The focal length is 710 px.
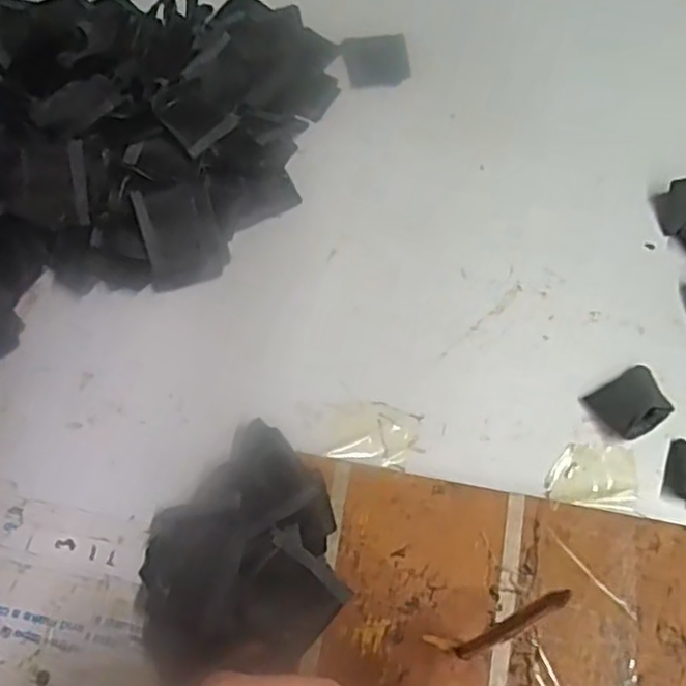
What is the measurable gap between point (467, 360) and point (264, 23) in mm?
314

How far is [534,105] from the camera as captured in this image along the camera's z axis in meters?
0.550

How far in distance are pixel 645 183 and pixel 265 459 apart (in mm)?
338

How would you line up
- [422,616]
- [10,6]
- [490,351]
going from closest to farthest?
[422,616]
[490,351]
[10,6]

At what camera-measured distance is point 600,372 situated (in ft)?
1.481

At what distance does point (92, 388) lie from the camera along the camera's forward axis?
46.0 centimetres

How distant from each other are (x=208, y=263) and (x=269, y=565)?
206 mm

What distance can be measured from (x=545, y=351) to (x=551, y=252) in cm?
7.8

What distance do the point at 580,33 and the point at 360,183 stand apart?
24.3 centimetres

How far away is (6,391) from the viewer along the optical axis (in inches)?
18.12

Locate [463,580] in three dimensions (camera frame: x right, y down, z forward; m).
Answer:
(0.067, 0.131, 0.390)

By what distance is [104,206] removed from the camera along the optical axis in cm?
45.5

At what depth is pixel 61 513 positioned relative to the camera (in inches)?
16.64

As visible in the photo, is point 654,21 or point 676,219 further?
point 654,21

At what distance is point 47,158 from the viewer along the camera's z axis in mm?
443

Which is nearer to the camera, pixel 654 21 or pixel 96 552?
pixel 96 552

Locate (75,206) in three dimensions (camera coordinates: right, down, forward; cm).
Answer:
(-17.0, -8.7, 44.9)

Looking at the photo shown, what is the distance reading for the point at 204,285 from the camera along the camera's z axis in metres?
0.478

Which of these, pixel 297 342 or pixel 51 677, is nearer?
pixel 51 677

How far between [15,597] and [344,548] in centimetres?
19.1

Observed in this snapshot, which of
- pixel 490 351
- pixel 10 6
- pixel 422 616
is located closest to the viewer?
pixel 422 616

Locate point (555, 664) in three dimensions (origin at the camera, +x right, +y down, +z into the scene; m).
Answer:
(0.112, 0.169, 0.372)

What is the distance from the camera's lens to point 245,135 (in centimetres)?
49.9
